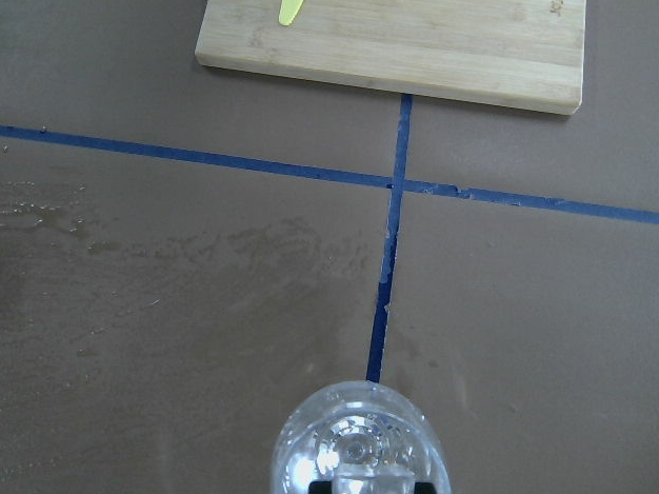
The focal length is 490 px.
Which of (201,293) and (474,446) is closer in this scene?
(474,446)

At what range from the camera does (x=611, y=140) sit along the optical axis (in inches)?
16.23

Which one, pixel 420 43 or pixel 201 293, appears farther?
pixel 420 43

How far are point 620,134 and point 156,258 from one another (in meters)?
0.403

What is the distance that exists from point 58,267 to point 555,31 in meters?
0.462

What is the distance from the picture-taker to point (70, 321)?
38.6 cm

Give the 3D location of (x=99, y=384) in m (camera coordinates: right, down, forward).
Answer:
(-0.177, 0.106, 0.374)

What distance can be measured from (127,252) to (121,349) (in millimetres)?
78

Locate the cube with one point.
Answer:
(366, 487)

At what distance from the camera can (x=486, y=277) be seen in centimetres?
38.8

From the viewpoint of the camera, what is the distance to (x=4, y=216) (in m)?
0.408

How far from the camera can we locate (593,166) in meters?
0.407

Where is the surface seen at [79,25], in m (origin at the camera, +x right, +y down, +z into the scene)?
(-0.231, -0.205, 0.449)

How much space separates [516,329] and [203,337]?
24.4 centimetres

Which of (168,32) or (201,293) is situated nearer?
(201,293)

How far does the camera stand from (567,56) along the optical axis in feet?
1.352

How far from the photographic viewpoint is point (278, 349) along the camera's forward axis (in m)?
0.378

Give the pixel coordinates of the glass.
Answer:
(356,448)

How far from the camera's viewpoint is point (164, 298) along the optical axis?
0.389 m
